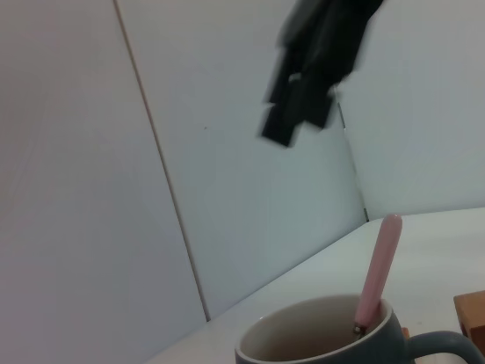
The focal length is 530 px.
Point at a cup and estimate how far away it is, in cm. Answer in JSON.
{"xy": [334, 363], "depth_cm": 20.8}
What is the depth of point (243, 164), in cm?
64.6
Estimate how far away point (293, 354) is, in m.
0.256
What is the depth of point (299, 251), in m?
0.706
